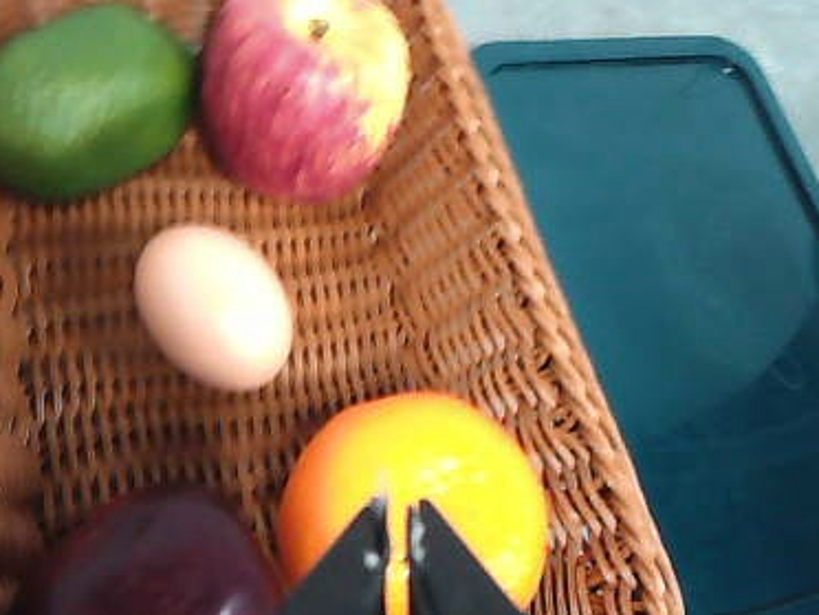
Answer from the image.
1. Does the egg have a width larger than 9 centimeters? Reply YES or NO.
NO.
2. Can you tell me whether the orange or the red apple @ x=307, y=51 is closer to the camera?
The orange.
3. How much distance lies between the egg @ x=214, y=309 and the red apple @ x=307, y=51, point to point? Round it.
About 9 centimeters.
